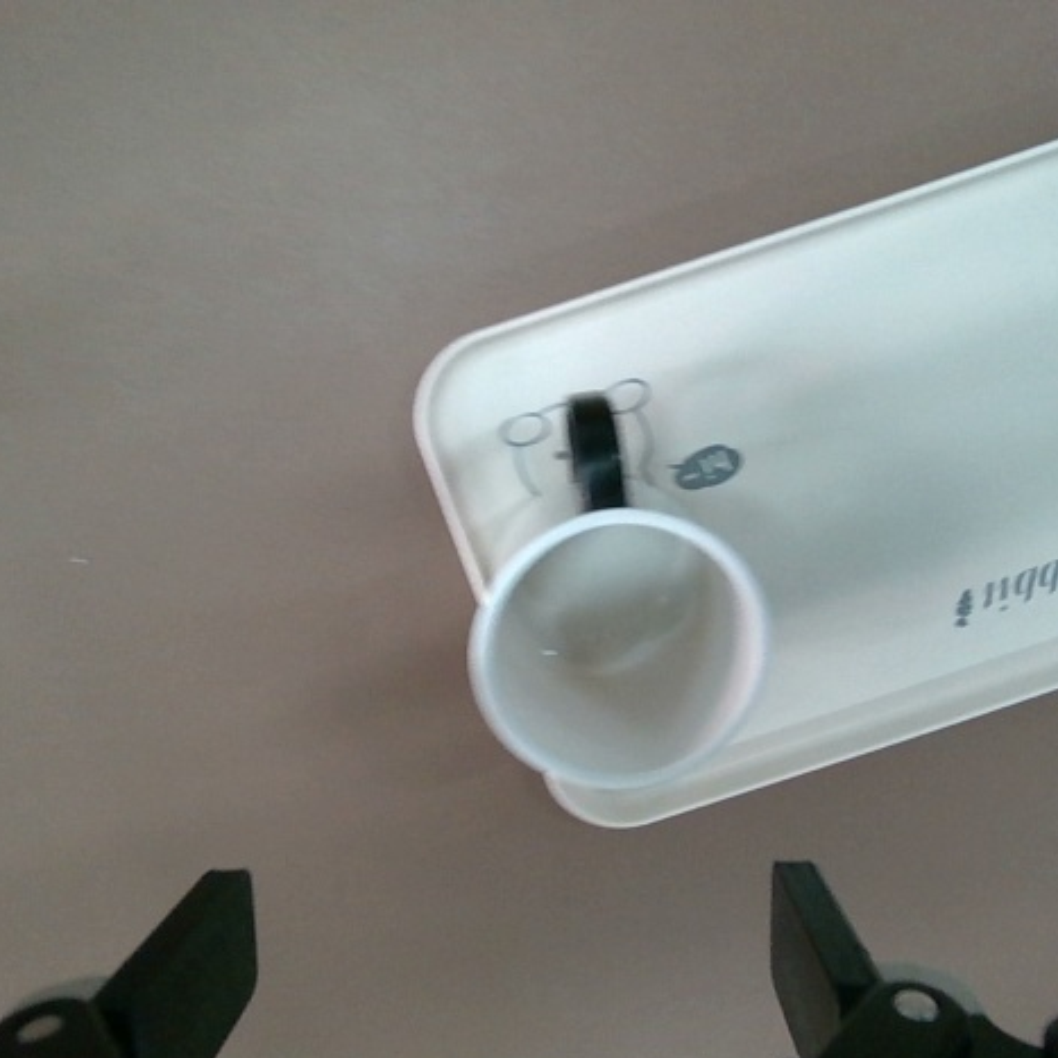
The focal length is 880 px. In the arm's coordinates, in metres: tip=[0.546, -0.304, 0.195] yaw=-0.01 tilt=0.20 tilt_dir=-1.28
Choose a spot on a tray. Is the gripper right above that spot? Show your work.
Tray: pixel (932, 397)
Spot straight below the gripper: (517, 566)
Error right in the picture ≈ 0.168 m
Error up in the picture ≈ 0.065 m
Picture right, in the arm's axes = (cos(yaw), sin(yaw)) = (cos(-0.01), sin(-0.01)) = (1.000, -0.010)
Picture up, in the arm's axes = (-sin(yaw), cos(yaw)) = (0.010, 1.000)
Move = error right × picture right + error up × picture up = 0.168 × (1.000, -0.010) + 0.065 × (0.010, 1.000) = (0.169, 0.063) m
Target = tip + move = (0.546, -0.304) + (0.169, 0.063) = (0.715, -0.241) m
Distance to move = √(0.169² + 0.063²) = 0.180 m
Lined up (within 0.02 m)? 0.180 ≥ 0.02, so no
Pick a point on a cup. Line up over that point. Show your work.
Cup: pixel (619, 633)
Spot straight below the gripper: (517, 566)
Error right in the picture ≈ 0.041 m
Error up in the picture ≈ -0.030 m
Picture right, in the arm's axes = (cos(yaw), sin(yaw)) = (cos(-0.01), sin(-0.01)) = (1.000, -0.010)
Picture up, in the arm's axes = (-sin(yaw), cos(yaw)) = (0.010, 1.000)
Move = error right × picture right + error up × picture up = 0.041 × (1.000, -0.010) + (-0.030) × (0.010, 1.000) = (0.041, -0.030) m
Target = tip + move = (0.546, -0.304) + (0.041, -0.030) = (0.587, -0.334) m
Distance to move = √(0.041² + (-0.030)²) = 0.051 m
Already lined up (within 0.02 m)? 0.051 ≥ 0.02, so no
